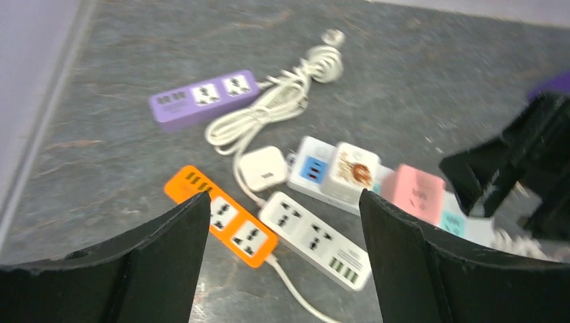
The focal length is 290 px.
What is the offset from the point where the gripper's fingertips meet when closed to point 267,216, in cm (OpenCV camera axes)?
(-2.7, 5.1, 22.6)

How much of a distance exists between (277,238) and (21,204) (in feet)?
1.092

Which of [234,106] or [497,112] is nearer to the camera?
[234,106]

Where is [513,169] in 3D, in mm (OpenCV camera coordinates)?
(152, 4, 196)

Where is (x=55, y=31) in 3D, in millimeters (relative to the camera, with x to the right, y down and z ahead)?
(-411, -229, 506)

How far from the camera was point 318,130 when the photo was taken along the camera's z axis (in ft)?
1.548

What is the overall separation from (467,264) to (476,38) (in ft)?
2.370

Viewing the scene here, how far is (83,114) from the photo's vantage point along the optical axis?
428 millimetres

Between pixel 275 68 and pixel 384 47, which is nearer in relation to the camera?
pixel 275 68

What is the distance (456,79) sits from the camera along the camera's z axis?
0.561 metres

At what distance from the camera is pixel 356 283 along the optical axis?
35.9cm

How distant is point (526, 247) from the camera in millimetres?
410

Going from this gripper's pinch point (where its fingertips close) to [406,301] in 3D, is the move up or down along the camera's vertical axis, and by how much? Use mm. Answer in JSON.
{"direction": "down", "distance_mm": 26}

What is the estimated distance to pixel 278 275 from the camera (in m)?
0.378

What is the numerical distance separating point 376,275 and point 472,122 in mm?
511

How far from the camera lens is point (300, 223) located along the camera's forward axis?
379 millimetres

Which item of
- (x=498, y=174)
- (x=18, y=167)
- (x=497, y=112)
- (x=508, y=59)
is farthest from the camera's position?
(x=508, y=59)

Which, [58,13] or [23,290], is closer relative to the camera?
[23,290]

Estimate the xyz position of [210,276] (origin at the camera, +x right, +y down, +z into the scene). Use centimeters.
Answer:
(-10.0, 14.3, 36.7)

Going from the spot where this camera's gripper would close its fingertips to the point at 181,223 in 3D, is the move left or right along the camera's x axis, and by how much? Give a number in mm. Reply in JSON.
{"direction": "left", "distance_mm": 38}

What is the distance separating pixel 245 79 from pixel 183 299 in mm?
391

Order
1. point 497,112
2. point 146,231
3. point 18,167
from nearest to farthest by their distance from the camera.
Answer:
point 146,231
point 18,167
point 497,112

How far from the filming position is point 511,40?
24.87 inches

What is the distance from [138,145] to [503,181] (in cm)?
43.2

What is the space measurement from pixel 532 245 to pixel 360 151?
0.984 ft

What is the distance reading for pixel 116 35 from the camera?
492 mm

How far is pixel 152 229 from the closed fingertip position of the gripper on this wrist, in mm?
70
